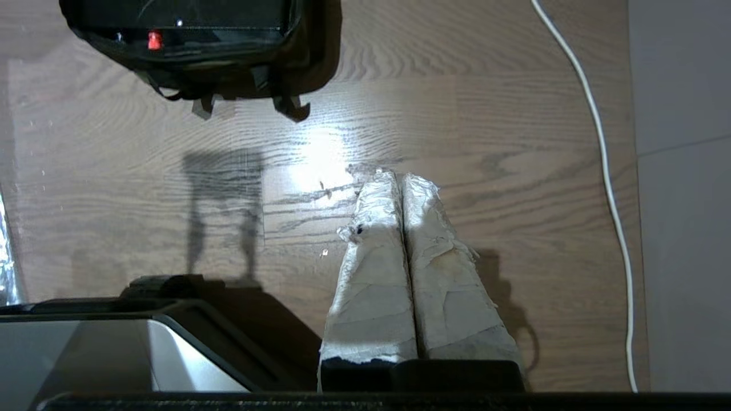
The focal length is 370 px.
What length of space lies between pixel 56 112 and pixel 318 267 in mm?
532

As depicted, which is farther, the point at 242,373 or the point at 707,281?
the point at 707,281

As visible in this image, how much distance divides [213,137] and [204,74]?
11.9 centimetres

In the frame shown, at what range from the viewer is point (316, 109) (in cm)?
61.5

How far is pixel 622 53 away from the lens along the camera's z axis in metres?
0.588

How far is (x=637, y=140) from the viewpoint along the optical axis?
0.590 metres

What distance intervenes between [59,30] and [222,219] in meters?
0.440

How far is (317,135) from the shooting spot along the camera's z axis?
615mm

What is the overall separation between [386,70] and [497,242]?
1.110 feet

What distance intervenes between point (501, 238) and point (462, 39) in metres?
0.337

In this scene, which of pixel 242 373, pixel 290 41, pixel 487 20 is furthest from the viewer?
pixel 487 20

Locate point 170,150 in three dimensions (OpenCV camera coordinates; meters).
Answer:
(-0.336, -0.100, 0.626)

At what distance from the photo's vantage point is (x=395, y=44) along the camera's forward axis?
0.608 meters

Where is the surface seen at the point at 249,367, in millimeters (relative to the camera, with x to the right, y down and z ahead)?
(-125, 170, 393)

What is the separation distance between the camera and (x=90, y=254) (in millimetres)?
633

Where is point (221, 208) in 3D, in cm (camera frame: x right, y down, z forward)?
(-24.6, -0.2, 62.4)

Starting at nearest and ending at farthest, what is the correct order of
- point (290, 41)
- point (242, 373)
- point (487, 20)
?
1. point (242, 373)
2. point (290, 41)
3. point (487, 20)

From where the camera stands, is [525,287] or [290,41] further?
[525,287]

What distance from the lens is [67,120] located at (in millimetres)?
633

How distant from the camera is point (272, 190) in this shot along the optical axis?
0.620m

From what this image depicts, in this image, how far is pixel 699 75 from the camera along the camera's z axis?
466 mm

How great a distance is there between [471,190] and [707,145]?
1.000 ft
